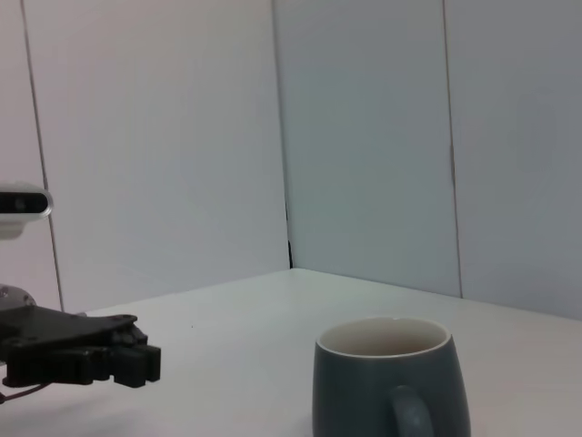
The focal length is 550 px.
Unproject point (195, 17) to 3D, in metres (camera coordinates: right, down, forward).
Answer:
(-0.171, -0.342, 0.940)

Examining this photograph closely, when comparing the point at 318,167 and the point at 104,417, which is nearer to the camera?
the point at 104,417

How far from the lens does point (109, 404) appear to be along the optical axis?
49.4cm

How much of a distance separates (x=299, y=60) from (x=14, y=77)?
1.475 ft

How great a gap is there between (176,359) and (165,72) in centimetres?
51.5

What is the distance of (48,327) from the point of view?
36.2cm

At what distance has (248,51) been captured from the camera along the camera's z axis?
3.285 feet

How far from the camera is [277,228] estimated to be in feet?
3.509

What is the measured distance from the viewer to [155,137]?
918 millimetres

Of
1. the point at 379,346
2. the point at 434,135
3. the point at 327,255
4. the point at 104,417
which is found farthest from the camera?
the point at 327,255

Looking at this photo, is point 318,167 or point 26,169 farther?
point 318,167

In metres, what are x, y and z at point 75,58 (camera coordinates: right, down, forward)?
(-0.334, -0.243, 0.840)

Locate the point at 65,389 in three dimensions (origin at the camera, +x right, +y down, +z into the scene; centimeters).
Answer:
(-22.6, 16.5, 54.2)

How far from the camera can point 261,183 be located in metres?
1.039

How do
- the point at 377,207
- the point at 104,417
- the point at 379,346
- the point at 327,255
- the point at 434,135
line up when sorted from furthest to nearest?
the point at 327,255, the point at 377,207, the point at 434,135, the point at 104,417, the point at 379,346

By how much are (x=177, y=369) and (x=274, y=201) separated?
0.531 metres

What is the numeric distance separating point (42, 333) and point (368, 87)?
24.15 inches

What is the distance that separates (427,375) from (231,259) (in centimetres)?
74.6

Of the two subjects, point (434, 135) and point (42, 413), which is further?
point (434, 135)

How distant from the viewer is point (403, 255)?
2.715 ft

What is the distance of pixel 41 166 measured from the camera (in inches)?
32.55

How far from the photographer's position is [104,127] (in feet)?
2.860

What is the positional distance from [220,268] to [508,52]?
60.2 cm
